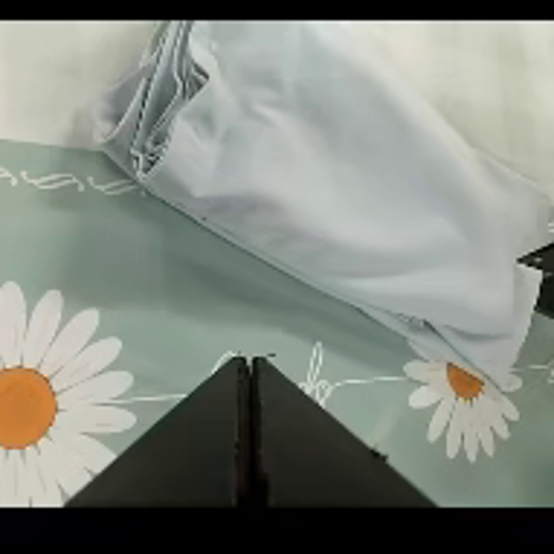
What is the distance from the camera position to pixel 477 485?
1.610ft

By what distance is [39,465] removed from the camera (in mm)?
328

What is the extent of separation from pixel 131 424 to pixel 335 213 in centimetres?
19.1

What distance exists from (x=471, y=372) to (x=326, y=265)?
146mm

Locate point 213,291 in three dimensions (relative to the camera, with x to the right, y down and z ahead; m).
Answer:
(-0.036, 0.008, 0.397)

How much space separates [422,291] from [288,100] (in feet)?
0.528

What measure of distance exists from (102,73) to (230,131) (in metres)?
0.083

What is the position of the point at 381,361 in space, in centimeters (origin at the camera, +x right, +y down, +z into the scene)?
(6.8, 5.5, 46.0)

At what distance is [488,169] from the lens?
552 mm

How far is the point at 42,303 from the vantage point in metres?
0.342

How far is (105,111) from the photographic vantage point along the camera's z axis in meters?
0.378

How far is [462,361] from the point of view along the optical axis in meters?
0.502

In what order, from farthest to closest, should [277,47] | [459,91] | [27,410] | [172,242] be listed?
[459,91] > [277,47] > [172,242] > [27,410]

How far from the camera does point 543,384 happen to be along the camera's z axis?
0.550 m

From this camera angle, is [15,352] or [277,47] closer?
[15,352]

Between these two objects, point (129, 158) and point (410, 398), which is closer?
point (129, 158)

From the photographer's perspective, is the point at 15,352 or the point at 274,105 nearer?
the point at 15,352

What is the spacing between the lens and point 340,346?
0.443 m

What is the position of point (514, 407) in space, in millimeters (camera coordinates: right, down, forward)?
(178, 98, 527)

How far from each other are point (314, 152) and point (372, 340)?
0.129 m

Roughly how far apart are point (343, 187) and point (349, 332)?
0.097m

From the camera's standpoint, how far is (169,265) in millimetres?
385

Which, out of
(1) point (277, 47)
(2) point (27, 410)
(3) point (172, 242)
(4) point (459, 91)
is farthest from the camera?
(4) point (459, 91)
